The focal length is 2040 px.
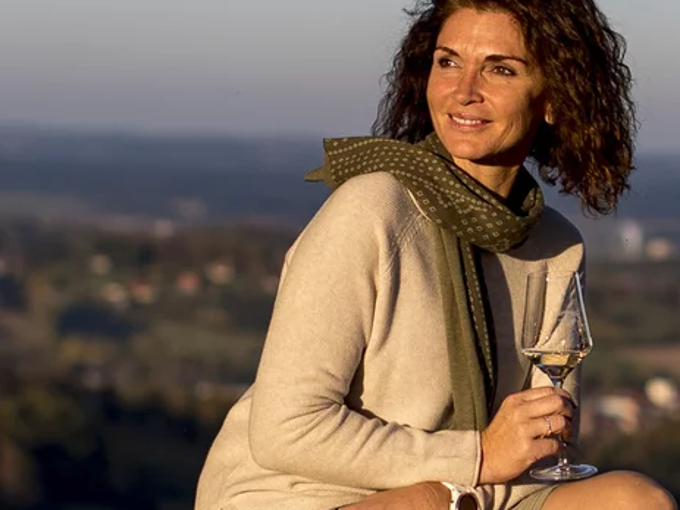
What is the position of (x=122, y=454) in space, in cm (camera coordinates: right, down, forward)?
(-193, 178, 1841)

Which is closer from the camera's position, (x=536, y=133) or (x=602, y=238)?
(x=536, y=133)

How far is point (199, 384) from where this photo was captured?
2520 centimetres

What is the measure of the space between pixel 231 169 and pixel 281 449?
48.3 metres

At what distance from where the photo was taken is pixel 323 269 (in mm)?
3238

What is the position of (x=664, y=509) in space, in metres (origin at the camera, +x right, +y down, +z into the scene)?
(0.51, 0.40, 3.17)

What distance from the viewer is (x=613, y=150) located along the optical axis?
3618 millimetres

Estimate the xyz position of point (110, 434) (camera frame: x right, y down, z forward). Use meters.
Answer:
(-2.09, 1.65, 18.97)

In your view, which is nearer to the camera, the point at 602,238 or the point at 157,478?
the point at 157,478

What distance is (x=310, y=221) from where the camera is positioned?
3.34 meters

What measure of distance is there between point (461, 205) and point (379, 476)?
0.47 m

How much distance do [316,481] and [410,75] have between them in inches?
30.8

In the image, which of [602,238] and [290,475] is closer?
[290,475]

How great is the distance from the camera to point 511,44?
3.47m

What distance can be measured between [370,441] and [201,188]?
41777 mm

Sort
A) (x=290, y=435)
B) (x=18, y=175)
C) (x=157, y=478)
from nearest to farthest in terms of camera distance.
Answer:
(x=290, y=435) < (x=157, y=478) < (x=18, y=175)

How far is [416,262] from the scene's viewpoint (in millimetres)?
3314

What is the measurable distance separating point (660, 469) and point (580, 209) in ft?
40.4

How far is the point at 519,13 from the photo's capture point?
3.47 metres

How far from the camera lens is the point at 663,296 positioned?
86.6 ft

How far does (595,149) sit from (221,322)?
25780 millimetres

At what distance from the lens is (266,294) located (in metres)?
30.2

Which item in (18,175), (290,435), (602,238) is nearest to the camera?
(290,435)
